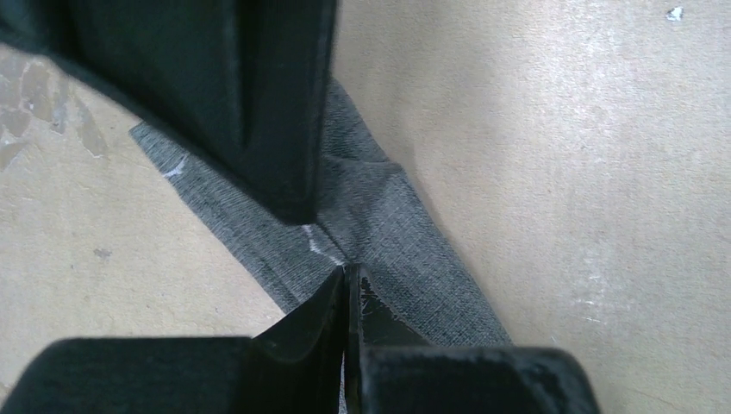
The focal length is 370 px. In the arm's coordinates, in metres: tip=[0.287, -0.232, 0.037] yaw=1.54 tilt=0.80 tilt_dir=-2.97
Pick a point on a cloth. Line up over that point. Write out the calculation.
Cloth: pixel (374, 230)
Going straight down, the gripper lands at: (366, 260)
Offset right in the image ≈ 0.008 m
Offset up in the image ≈ 0.017 m
Image right, in the arm's axes = (cos(yaw), sin(yaw)) = (cos(1.54), sin(1.54)) = (0.031, 1.000)
Image up, in the arm's axes = (-sin(yaw), cos(yaw)) = (-1.000, 0.031)
Move = offset right × image right + offset up × image up = 0.008 × (0.031, 1.000) + 0.017 × (-1.000, 0.031) = (-0.017, 0.009) m
New position = tip + move = (0.287, -0.232) + (-0.017, 0.009) = (0.270, -0.223) m
Length of the move = √((-0.017)² + 0.009²) = 0.019 m
Lined up before moving (within 0.02 m)? 0.019 < 0.02, so yes
